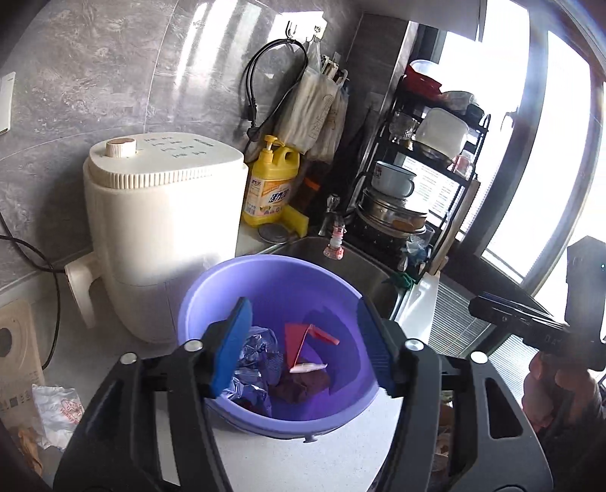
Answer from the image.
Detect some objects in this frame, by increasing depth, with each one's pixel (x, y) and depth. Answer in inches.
white air fryer: [164, 209]; 7.3 in
crumpled purple plastic bag: [260, 362]; 10.0 in
purple plastic bucket: [280, 290]; 11.3 in
white plastic bag: [300, 123]; 20.8 in
yellow detergent bottle: [273, 173]; 21.6 in
black dish rack: [415, 105]; 22.2 in
stainless steel pot: [391, 212]; 24.0 in
white plastic bag: [324, 148]; 25.3 in
stainless steel pot: [377, 226]; 25.4 in
metal faucet: [330, 217]; 25.5 in
yellow sponge: [293, 220]; 25.7 in

